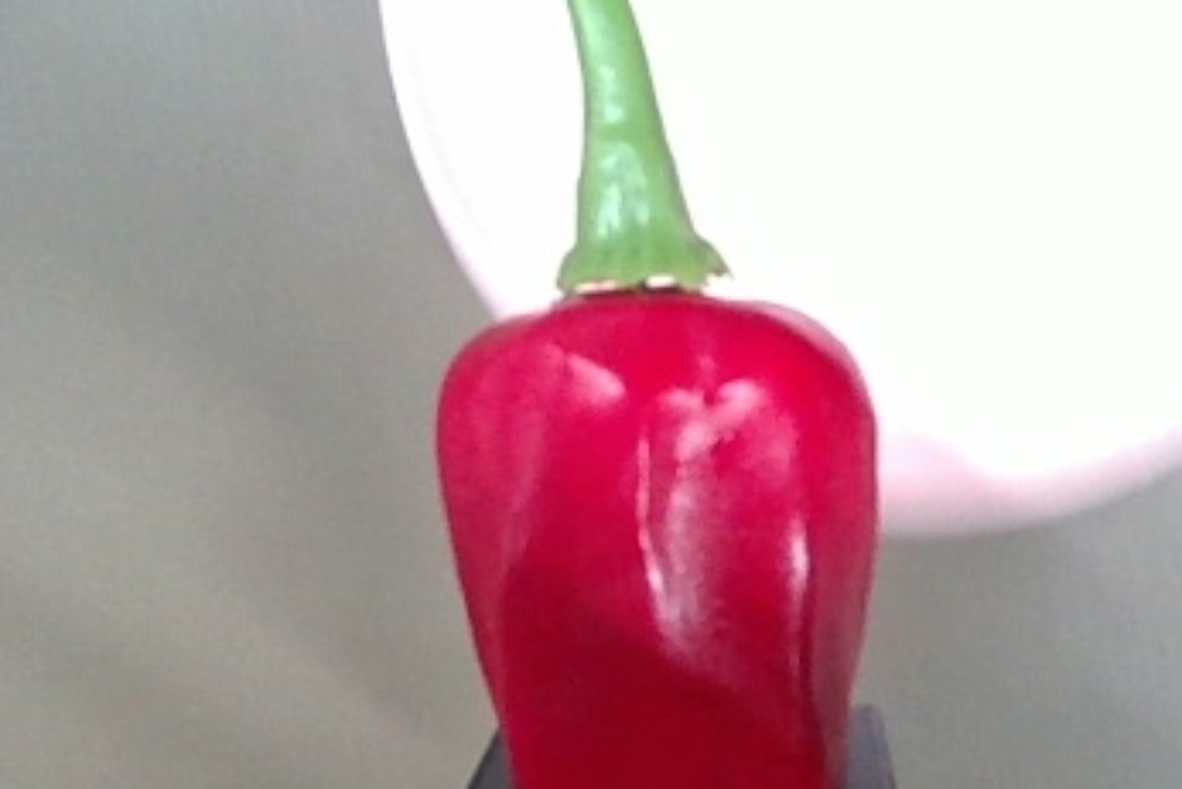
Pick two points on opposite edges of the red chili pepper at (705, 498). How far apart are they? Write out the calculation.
Actual size ≈ 3.9 cm
Opposite edges: (445, 498), (876, 498)
Size in pixels = 876 - 445 = 431 px
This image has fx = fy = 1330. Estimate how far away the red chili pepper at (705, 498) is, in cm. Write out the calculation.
Distance from the camera = focal length * actual size / size in pixels = 1330 * 3.9 / 431 = 12.0 cm
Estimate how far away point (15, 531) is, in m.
0.275
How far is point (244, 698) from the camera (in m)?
0.280
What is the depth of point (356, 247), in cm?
27.3
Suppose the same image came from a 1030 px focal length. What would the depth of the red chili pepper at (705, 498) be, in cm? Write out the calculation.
Distance from the camera = focal length * actual size / size in pixels = 1030 * 3.9 / 431 = 9.3 cm
